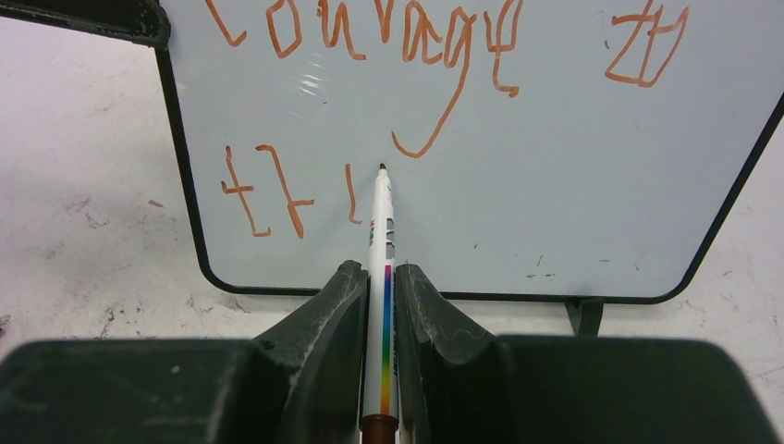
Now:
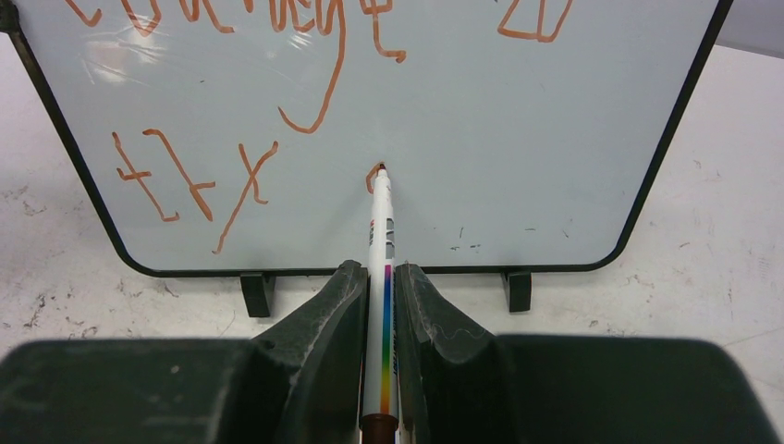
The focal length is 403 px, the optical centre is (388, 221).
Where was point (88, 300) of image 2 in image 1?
[155, 314]
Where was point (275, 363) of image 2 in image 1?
on the gripper
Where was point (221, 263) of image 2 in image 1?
[300, 281]
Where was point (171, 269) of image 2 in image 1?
[249, 285]
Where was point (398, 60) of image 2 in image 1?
[511, 95]
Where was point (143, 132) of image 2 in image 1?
[256, 148]
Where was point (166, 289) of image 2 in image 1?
[237, 305]
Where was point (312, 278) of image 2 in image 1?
hidden
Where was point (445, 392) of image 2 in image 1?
on the gripper
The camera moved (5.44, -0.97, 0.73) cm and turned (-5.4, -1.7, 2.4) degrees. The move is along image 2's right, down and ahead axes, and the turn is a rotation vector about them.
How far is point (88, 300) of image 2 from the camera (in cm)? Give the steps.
Same point in image 1: (155, 314)
Lens distortion: small
Corrected for the turn = (155, 314) rotated by (5.4, 1.7, -2.4) degrees = (178, 283)
Shift in x = 178 - 88 = 90 px
Pixels from centre = 178 - 388 = -210 px
Depth = (focal length · move right - pixels from centre · move ahead) / shift = (403 · 5.44 - (-210) · 0.73) / 90 = (2192.32 - (-153.3)) / 90 = 2345.62 / 90 = 26.1 cm
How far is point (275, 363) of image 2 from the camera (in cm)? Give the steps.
Same point in image 1: it moves with the camera, so can't triangulate
Depth ≈ 3.8 cm
